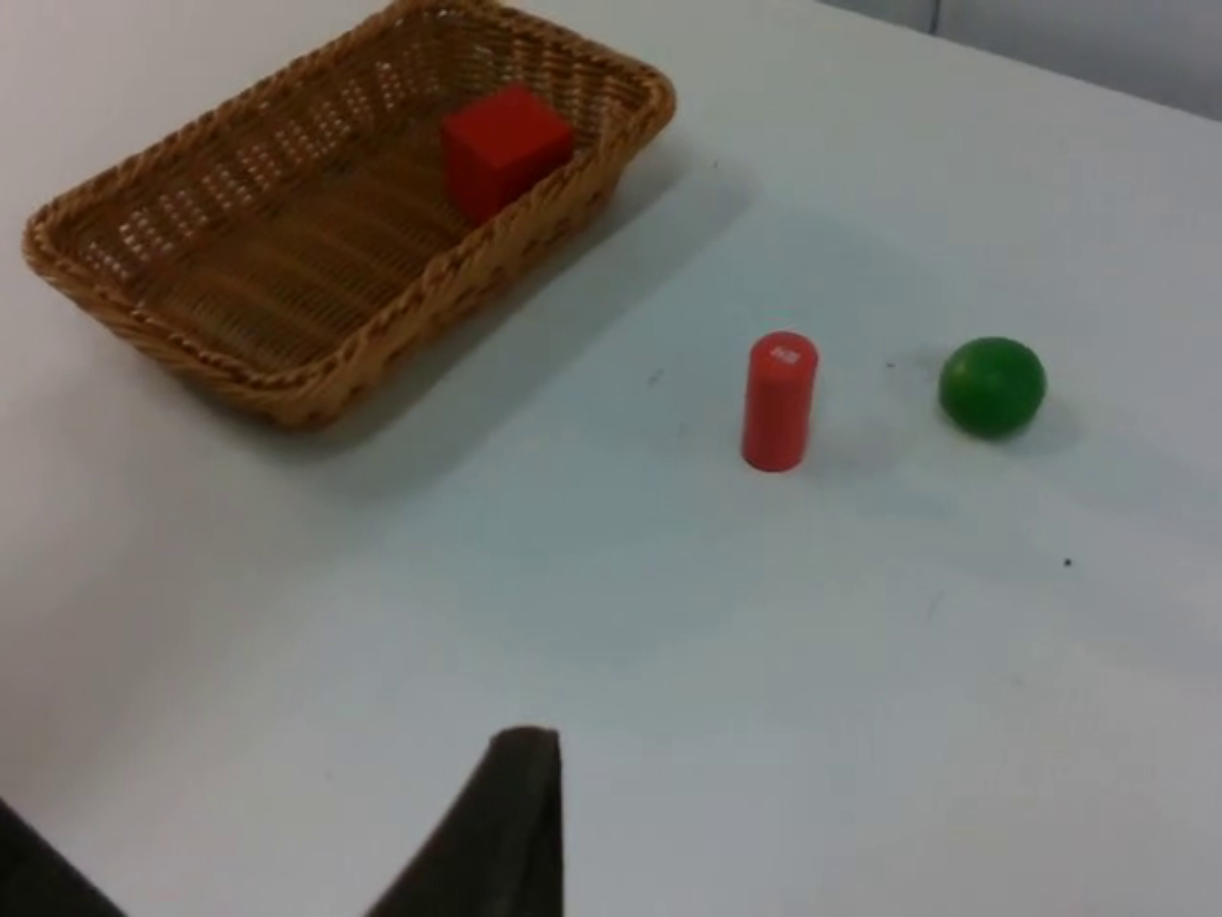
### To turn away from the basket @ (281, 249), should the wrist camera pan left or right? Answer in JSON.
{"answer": "right"}

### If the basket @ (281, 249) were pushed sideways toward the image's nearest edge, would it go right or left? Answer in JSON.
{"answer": "left"}

